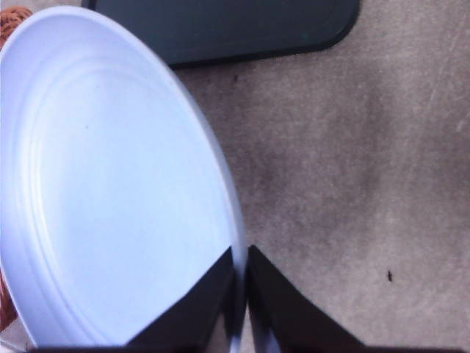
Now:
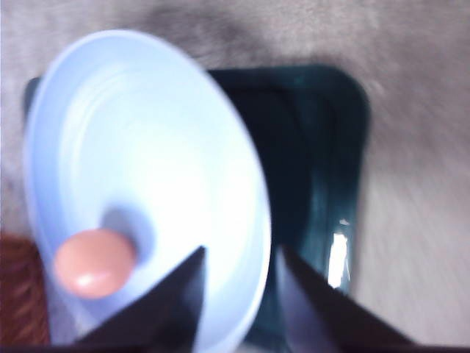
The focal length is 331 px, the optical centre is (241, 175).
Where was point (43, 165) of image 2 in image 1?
out of view
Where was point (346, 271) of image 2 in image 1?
out of view
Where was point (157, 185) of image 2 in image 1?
out of view
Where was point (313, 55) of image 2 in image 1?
out of view
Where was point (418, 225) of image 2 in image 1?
out of view
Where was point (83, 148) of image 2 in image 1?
out of view
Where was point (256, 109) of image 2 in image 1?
out of view
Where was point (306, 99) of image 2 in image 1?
out of view
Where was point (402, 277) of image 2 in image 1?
out of view
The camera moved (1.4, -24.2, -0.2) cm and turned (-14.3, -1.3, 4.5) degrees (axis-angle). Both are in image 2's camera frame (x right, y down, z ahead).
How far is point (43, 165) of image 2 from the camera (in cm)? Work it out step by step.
Same point in image 1: out of view, so can't triangulate
Depth by eye ≈ 24.1 cm
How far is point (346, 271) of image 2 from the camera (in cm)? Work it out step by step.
Same point in image 1: out of view, so can't triangulate
Depth by eye ≈ 16.1 cm
